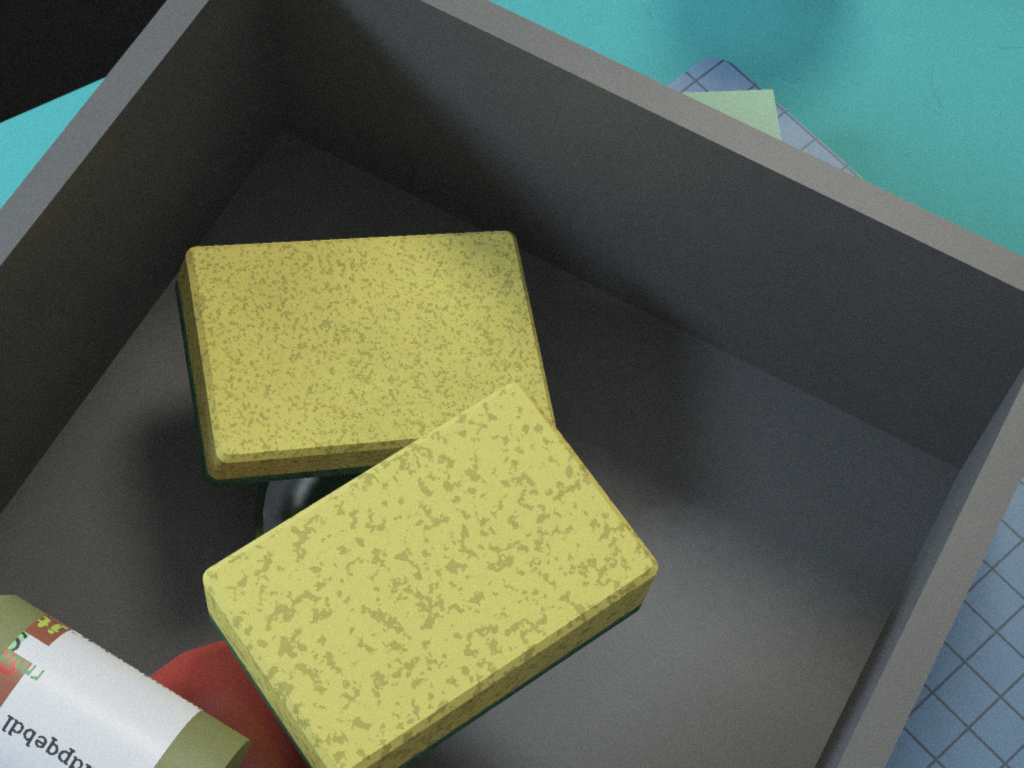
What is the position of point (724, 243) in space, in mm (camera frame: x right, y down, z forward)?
(70, -46, 671)

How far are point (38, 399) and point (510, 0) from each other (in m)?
0.255

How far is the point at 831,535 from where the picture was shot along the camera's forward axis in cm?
69.8

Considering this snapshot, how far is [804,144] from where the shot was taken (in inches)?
30.47

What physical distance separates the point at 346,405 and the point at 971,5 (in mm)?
327

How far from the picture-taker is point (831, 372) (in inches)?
27.66

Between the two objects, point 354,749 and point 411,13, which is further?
point 411,13

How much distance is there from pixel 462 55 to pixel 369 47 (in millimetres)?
41

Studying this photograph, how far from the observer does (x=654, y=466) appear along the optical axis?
27.79 inches

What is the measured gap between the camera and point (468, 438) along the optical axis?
578 mm

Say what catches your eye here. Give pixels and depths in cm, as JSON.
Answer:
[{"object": "sponge", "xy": [348, 347], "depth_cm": 65.5}]

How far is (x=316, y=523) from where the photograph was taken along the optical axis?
56.4 centimetres

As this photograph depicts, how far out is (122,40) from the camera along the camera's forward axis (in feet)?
3.602

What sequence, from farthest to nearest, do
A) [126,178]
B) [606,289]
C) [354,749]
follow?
[606,289]
[126,178]
[354,749]

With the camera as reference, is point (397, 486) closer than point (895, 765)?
Yes

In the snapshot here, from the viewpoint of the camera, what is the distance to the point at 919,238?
616 mm

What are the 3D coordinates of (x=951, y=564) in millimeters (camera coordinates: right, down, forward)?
(123, 51, 568)
